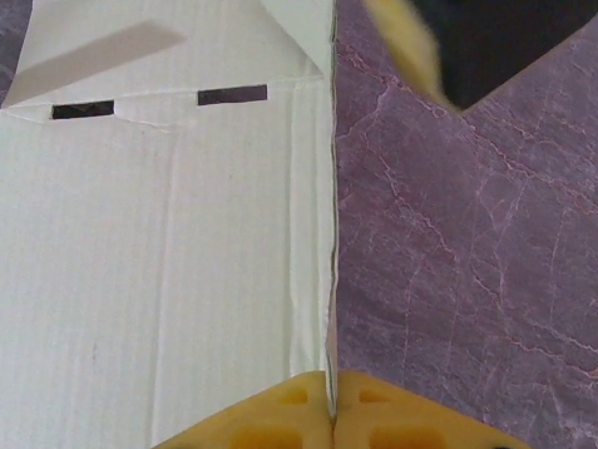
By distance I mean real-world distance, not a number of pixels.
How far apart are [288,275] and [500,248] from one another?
100 millimetres

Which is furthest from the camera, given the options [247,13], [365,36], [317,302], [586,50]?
[586,50]

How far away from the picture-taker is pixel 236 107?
14.3 centimetres

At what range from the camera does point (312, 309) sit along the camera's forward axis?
127mm

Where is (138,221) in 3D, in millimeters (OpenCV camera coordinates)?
(-43, -1, 137)

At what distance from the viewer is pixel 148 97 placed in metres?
0.146

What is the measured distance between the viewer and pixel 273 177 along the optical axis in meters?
0.137

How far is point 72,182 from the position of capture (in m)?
0.141

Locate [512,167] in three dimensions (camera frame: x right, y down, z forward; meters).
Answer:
(0.090, -0.024, 0.201)

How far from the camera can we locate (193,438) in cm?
7.0

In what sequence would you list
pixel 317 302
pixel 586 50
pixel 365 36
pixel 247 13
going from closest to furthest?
1. pixel 317 302
2. pixel 247 13
3. pixel 365 36
4. pixel 586 50

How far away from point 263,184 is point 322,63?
40 mm

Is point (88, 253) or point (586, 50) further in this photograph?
point (586, 50)

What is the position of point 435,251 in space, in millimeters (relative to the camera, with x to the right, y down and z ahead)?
(51, 10, 180)

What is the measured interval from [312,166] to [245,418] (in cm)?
7.7

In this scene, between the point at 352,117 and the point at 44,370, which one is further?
the point at 352,117

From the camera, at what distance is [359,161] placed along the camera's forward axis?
0.600 feet

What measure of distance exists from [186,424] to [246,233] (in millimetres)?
50

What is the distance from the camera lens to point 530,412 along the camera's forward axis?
172 millimetres

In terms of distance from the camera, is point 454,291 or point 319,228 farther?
point 454,291

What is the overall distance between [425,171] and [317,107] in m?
0.067

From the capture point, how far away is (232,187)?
13.7 centimetres
